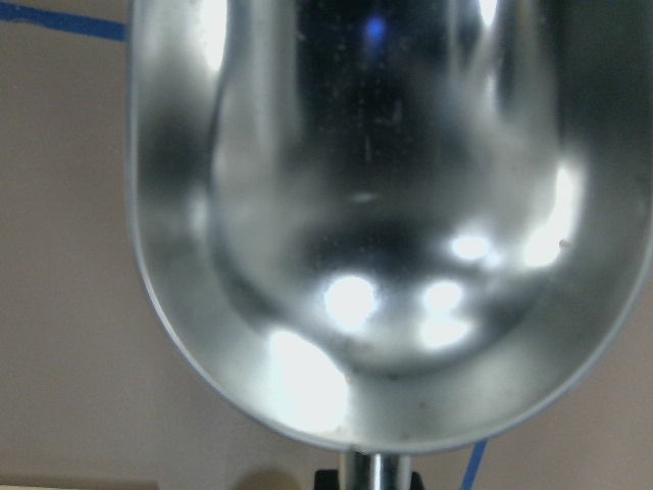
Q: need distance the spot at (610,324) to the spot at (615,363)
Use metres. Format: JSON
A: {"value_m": 0.253}
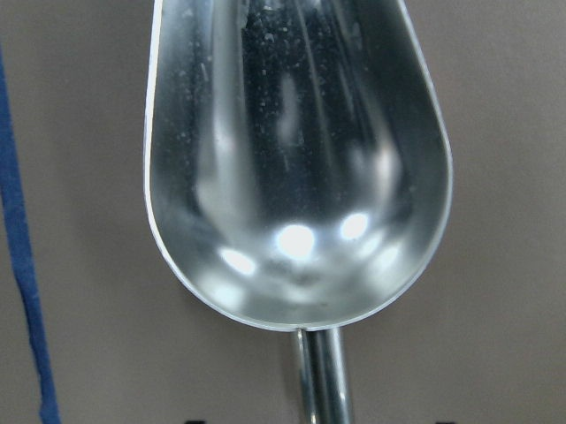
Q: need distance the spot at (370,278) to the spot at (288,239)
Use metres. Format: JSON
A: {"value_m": 0.034}
